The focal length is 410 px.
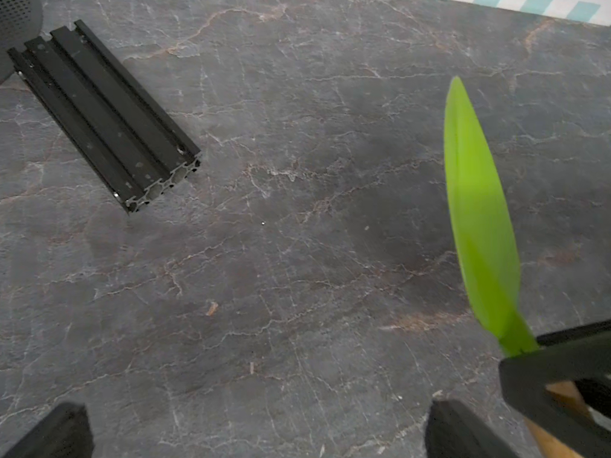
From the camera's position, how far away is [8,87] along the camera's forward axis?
26.5 centimetres

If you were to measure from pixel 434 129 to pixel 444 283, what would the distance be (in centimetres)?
13.0

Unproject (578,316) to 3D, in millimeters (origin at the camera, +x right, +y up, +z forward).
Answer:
(183, -54, 310)

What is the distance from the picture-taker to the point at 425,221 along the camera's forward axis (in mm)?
311

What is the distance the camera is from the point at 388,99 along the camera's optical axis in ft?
1.169

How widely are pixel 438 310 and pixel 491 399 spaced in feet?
0.177

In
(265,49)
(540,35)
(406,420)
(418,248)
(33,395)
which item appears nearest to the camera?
(33,395)

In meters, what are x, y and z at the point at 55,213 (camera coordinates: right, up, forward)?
(-0.159, 0.009, 0.238)

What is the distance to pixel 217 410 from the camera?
0.222m

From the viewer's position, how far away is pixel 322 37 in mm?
372

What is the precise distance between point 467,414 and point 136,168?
219 mm

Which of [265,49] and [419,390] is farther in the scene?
[265,49]

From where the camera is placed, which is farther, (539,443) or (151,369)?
(151,369)

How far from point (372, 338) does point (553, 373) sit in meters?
0.117

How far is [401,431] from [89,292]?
0.633 ft

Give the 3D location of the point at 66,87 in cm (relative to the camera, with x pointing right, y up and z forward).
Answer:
(-16.6, 9.2, 25.5)

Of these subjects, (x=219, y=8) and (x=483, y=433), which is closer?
(x=483, y=433)

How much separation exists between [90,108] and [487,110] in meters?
0.332

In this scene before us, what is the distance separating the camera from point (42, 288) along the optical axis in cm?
22.0

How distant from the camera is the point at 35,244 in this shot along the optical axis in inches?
8.99

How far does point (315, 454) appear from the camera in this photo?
227 millimetres

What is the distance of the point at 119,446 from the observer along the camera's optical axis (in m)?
0.202

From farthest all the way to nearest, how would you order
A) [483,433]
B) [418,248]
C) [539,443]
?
[418,248] > [539,443] > [483,433]
